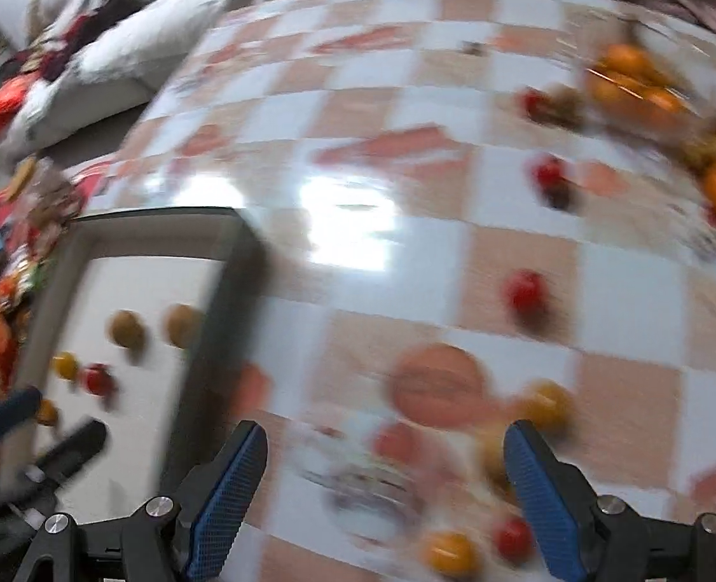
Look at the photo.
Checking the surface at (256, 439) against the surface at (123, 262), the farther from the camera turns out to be the surface at (123, 262).
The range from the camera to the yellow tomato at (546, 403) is 14.7 cm.
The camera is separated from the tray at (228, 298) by 21.5 cm.
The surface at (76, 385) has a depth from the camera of 24.4 cm.
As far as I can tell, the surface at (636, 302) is 16.9 cm from the camera.
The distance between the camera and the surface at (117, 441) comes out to 21.2 cm.
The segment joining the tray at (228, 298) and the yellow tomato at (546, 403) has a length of 17.3 cm.
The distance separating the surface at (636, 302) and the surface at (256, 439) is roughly 19.1 cm.
